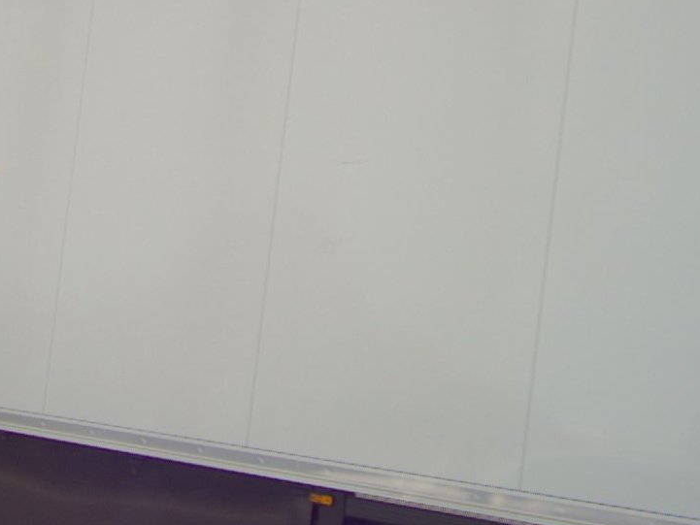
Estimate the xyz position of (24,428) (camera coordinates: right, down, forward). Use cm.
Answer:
(-169, 82, 477)

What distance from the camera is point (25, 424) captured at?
4.77m

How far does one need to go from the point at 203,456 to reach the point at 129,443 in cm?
42

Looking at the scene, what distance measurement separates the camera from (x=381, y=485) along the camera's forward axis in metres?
4.05

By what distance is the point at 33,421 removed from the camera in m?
4.74

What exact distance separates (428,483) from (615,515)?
2.27 feet

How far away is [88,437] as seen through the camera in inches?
182

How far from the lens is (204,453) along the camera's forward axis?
4.36 meters

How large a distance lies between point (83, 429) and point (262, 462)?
1016 mm

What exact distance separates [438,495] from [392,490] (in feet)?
0.59

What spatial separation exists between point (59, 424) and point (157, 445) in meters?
0.69

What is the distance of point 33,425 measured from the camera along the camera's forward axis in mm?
4746

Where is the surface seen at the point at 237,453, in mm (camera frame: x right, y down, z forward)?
(-507, 834, 4303)

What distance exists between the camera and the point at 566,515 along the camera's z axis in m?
3.78

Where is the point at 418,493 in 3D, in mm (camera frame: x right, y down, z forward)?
(276, 913, 3988)

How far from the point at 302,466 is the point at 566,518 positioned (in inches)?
42.9

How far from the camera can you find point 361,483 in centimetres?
407

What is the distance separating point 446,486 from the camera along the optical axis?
3.99m
